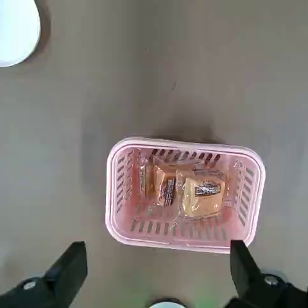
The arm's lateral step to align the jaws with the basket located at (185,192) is 2.9 centimetres to the right.
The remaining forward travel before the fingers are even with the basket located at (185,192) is 31.9 centimetres.
